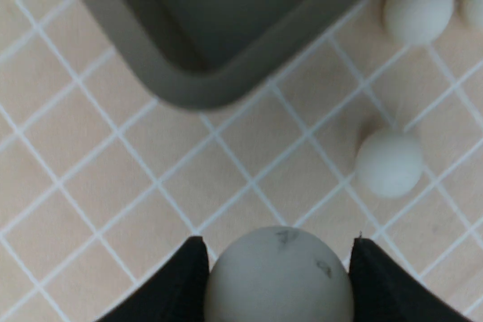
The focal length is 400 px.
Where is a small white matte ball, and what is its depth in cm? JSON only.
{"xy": [389, 156], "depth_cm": 23.8}
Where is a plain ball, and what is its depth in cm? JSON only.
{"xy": [279, 282], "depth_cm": 9.4}
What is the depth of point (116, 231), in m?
0.263
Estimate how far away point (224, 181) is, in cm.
26.7
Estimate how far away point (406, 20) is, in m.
0.241
